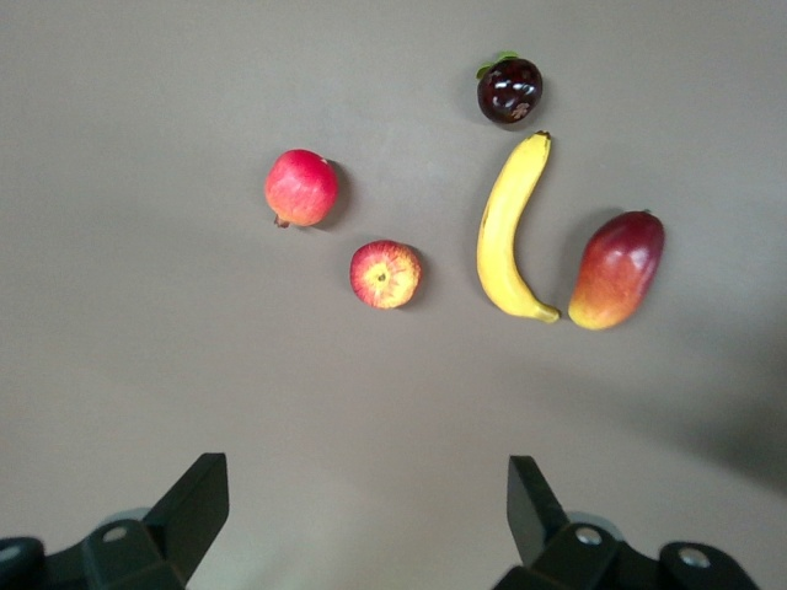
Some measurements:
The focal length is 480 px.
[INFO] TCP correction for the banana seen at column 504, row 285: right by 118 mm, then up by 49 mm
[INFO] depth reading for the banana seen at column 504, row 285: 482 mm
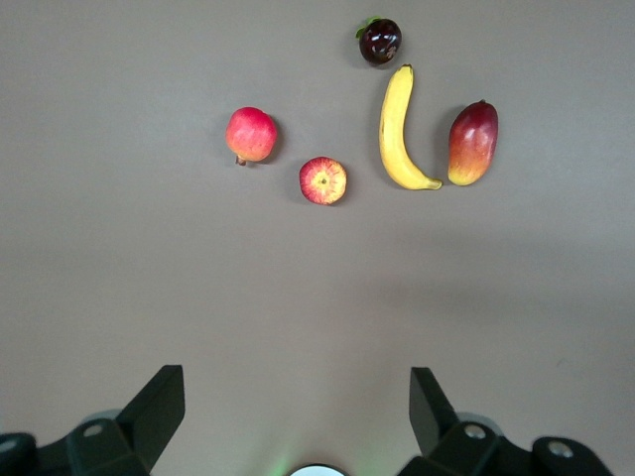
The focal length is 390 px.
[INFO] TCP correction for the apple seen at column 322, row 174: right by 13 mm, then up by 127 mm
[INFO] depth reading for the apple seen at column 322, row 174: 571 mm
